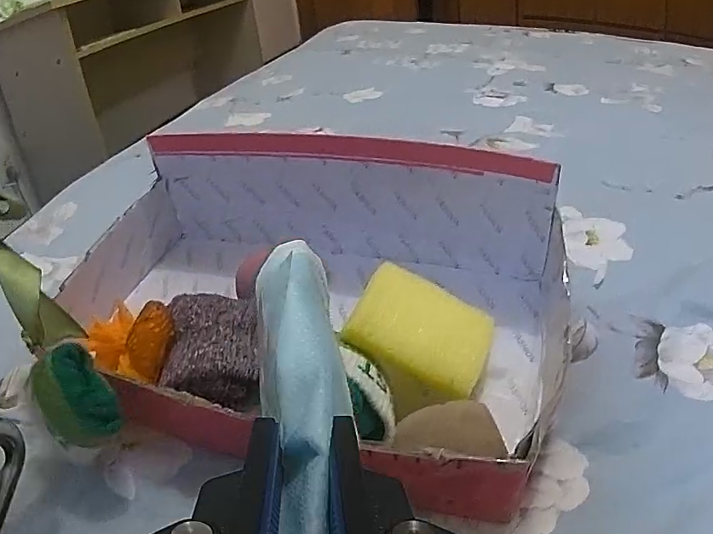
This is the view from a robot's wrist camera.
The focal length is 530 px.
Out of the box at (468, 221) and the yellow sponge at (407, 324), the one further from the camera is the box.
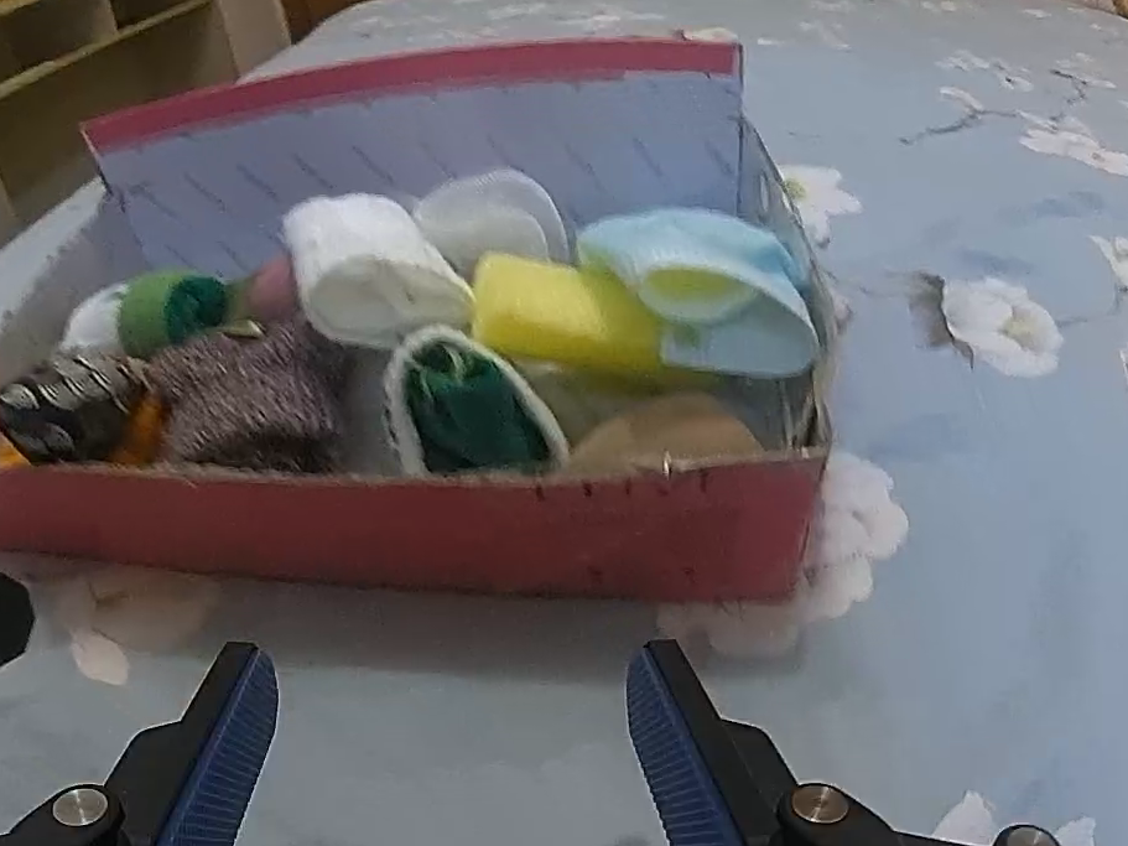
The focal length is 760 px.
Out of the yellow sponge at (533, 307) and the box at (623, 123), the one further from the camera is the box.
